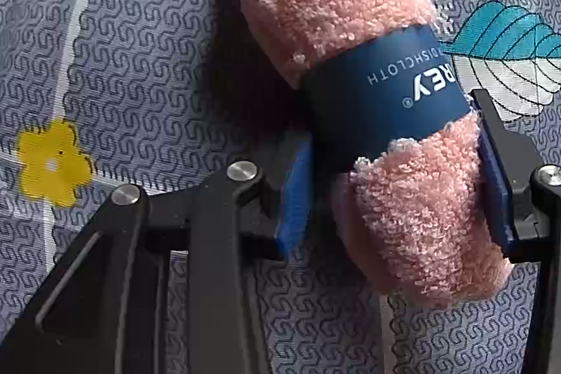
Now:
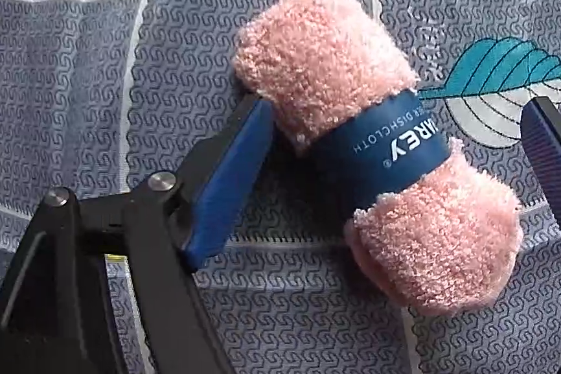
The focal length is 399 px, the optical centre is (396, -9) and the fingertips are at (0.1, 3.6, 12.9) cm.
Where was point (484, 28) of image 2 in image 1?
out of view
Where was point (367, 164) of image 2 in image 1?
[382, 101]
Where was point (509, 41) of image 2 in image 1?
[517, 10]
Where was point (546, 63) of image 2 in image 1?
[551, 40]
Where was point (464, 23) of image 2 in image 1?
out of view
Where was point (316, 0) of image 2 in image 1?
out of view
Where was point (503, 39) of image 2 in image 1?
[511, 6]
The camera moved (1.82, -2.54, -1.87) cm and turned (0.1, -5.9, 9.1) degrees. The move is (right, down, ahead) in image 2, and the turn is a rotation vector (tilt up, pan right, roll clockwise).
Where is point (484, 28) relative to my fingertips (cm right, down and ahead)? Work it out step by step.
In image 1: out of view, so can't triangulate
Estimated depth ≈ 18.4 cm
Right of the camera = (x − centre x) × depth ÷ focal length = (484 − 396) × 18.4 ÷ 399 = 4.1 cm
Down from the camera = (y − centre y) × depth ÷ focal length = (28 − (-9)) × 18.4 ÷ 399 = 1.7 cm
From the fingertips = (right, down, depth) − fingertips = (4.1, 1.7, 18.4) − (0.1, 3.6, 12.9) = (4.0, -1.9, 5.5) cm
Would the fingertips close on that exact spot? no
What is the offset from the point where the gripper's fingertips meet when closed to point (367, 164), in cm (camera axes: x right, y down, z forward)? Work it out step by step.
In image 1: (382, 101)
Lens distortion: noticeable, but triangulation still works here
Corrected for the turn = (382, 101) rotated by (-0.1, 5.9, -9.1) degrees = (441, 100)
Disparity in x = 441 − 367 = 74 px
Pixels from centre = 441 − 396 = 45 px
Depth = (focal length × move right − pixels from centre × move ahead) ÷ disparity = (399 × 1.82 − 45 × (-1.87)) ÷ 74 = (726.18 − (-84.15)) ÷ 74 = 810.33 ÷ 74 = 11.0 cm
Right of the camera ≈ -0.8 cm
Down from the camera ≈ 5.1 cm
From the fingertips = (right, down, depth) − fingertips = (-0.8, 5.1, 11.0) − (0.1, 3.6, 12.9) = (-0.9, 1.5, -1.9) cm
Would the fingertips close on that exact spot? yes
